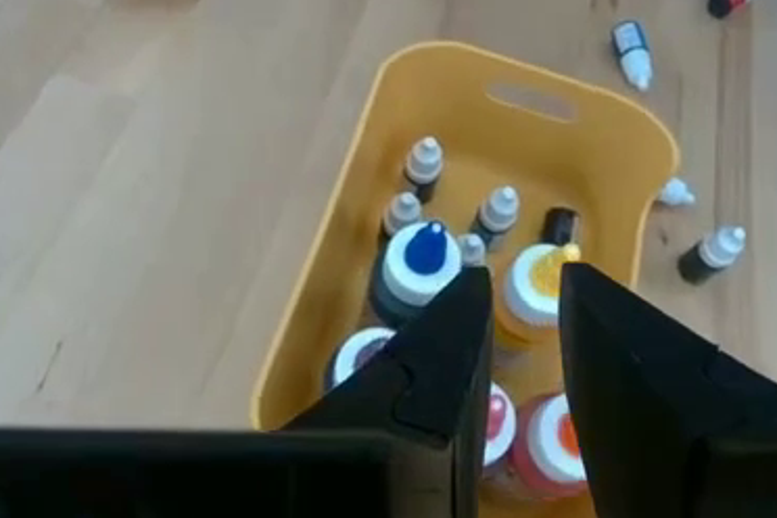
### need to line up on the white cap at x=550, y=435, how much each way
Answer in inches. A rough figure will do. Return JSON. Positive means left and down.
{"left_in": -1, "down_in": 4}

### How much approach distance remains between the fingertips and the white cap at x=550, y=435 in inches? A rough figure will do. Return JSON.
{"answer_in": 3}

